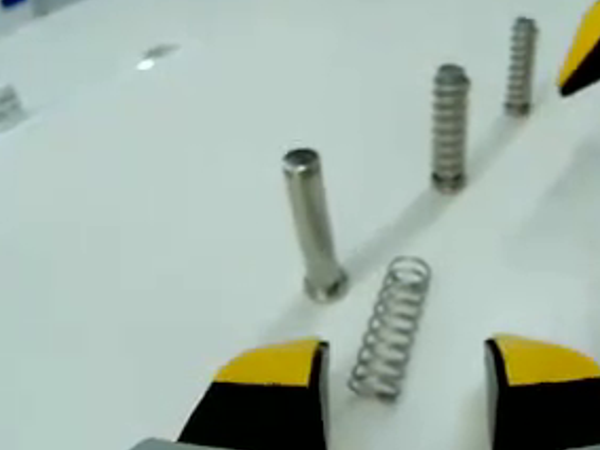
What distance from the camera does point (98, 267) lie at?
0.640 ft

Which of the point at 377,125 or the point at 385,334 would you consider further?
the point at 377,125

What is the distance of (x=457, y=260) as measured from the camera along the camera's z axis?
166 millimetres

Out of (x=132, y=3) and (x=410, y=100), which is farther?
(x=132, y=3)

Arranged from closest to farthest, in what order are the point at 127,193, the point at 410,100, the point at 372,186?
1. the point at 372,186
2. the point at 127,193
3. the point at 410,100

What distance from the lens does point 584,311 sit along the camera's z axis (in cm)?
13.4

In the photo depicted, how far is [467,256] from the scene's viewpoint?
0.545 ft

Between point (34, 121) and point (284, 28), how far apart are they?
255mm

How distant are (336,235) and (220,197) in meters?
0.065

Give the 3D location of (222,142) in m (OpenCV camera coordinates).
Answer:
(-0.046, -0.047, 0.259)

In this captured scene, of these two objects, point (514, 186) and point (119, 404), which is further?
point (514, 186)

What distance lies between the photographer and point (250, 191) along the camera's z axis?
22.1cm

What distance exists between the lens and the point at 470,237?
17.3cm

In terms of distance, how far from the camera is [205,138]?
0.267 m

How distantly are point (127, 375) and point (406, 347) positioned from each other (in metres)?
0.100

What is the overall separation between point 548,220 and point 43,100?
419 millimetres

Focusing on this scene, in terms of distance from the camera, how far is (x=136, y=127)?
0.292m

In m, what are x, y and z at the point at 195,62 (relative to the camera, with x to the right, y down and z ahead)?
(-0.097, -0.138, 0.371)

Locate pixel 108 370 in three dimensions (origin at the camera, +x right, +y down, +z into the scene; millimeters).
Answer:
(-74, 57, 153)

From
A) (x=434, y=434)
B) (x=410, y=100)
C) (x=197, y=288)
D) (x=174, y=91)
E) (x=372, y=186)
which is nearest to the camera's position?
(x=434, y=434)

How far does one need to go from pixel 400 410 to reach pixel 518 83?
0.189 metres

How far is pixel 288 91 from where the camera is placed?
29.9 cm

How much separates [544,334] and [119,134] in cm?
27.6
